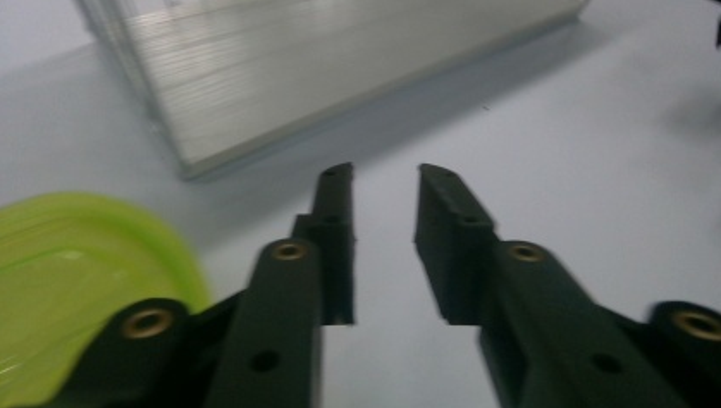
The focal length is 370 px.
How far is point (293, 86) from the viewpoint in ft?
0.79

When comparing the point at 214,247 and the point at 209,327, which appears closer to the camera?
the point at 209,327

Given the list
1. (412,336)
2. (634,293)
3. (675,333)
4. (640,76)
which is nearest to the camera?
(675,333)

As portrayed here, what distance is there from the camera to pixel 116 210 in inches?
7.35

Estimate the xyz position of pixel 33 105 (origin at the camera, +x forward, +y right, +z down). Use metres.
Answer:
(0.224, -0.197, -0.059)

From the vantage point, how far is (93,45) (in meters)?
0.26

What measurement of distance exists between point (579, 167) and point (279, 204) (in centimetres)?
19.6

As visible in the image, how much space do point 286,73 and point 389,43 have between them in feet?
0.28

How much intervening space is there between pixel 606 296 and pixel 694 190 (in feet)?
0.41

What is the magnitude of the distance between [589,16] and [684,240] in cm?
26.9

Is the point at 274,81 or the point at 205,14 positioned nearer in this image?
the point at 274,81

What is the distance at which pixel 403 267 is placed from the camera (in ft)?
0.62

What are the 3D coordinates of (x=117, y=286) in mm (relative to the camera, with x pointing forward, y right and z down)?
(167, -109, 37)

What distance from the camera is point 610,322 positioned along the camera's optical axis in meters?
0.06

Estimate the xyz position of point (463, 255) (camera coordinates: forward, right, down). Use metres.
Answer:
(0.083, 0.023, 0.012)

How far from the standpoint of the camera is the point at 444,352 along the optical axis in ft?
0.55

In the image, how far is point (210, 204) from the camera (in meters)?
0.20

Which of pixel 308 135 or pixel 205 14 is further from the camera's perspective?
pixel 205 14

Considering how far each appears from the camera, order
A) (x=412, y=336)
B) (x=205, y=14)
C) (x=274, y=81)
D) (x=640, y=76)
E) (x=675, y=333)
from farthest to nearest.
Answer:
(x=640, y=76)
(x=205, y=14)
(x=274, y=81)
(x=412, y=336)
(x=675, y=333)

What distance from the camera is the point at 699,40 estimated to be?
37.8 cm

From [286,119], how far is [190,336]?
0.570 feet

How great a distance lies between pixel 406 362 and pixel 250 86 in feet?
0.60

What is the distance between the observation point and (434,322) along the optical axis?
0.573ft
